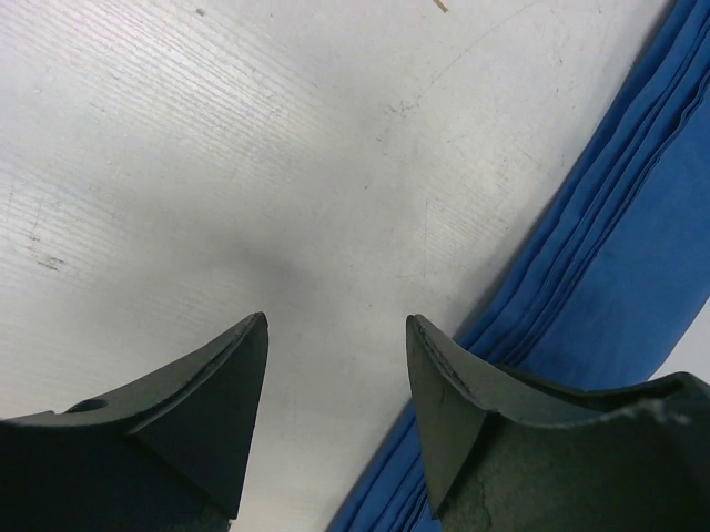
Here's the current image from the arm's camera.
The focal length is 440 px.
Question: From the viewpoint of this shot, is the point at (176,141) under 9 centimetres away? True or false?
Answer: false

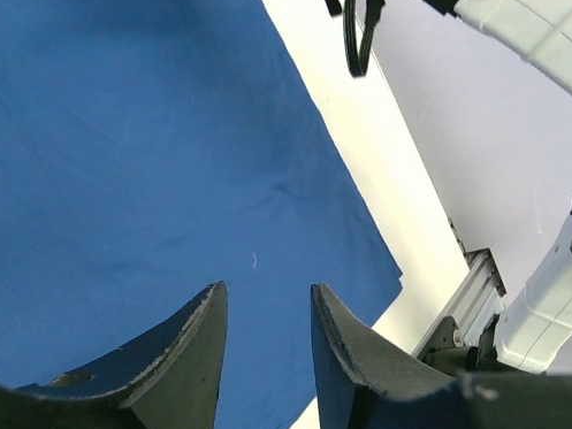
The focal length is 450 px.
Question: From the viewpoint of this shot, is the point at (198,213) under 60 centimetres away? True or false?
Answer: true

